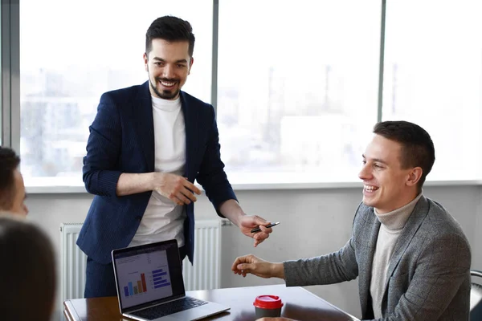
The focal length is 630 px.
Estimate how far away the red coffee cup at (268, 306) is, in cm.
201.8
